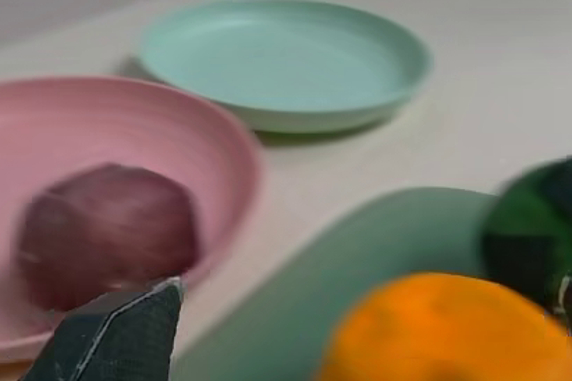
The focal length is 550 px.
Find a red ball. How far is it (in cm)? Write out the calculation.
Location: (113, 227)
Opposite edges: (16, 260), (192, 203)
Apparent size = √((192 − 16)² + (260 − 203)²) = 185 px
Physical size ≈ 6.3 cm
Distance = focal length × physical size ÷ apparent size = 550 × 6.3 ÷ 185 = 18.7 cm
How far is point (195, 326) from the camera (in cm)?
21.3
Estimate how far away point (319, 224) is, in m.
0.26
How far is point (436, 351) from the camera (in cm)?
13.0
